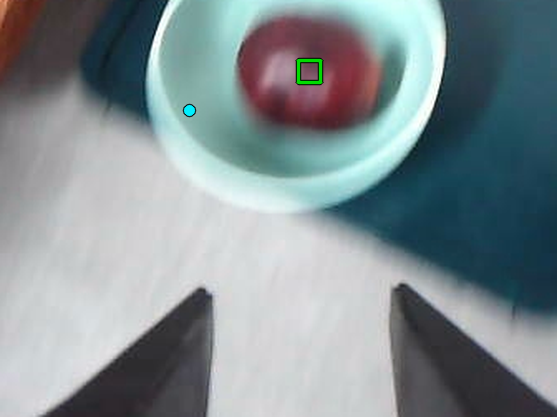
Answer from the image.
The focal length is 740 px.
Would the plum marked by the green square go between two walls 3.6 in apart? yes
